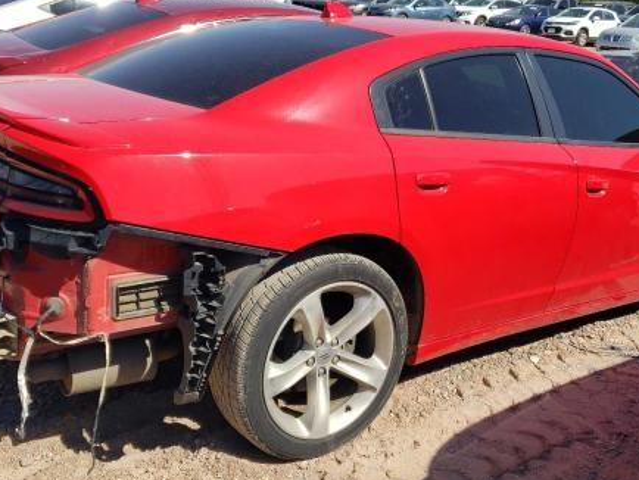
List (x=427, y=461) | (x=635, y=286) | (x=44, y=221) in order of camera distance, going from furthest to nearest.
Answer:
(x=635, y=286) > (x=427, y=461) > (x=44, y=221)

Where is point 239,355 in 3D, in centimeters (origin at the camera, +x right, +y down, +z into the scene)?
(-27, 39, 278)

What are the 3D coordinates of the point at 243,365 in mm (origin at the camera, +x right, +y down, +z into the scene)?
(-255, 425, 2793)

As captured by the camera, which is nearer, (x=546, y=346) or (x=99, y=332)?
(x=99, y=332)

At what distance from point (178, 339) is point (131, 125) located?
76cm

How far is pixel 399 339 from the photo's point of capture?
128 inches

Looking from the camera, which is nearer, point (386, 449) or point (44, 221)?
point (44, 221)

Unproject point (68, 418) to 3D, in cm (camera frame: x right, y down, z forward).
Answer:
(-100, 71, 332)

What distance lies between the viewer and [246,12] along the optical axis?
6.36 meters

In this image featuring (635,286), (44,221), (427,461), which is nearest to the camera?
(44,221)

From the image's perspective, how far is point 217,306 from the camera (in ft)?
8.78

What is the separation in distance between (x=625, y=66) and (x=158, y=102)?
11.1 m

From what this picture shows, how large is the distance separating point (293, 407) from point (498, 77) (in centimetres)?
167

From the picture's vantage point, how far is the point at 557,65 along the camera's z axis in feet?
12.6

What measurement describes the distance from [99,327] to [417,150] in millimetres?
1348

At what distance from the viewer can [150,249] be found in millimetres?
2595

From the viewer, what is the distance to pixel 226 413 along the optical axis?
115 inches

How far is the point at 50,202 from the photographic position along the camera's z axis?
2552mm

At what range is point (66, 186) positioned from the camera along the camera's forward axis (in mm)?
2512

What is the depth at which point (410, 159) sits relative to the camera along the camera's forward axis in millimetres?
3102

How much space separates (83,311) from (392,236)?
1.15 metres

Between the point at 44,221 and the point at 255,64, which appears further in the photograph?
the point at 255,64

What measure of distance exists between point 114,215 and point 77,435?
1.17m
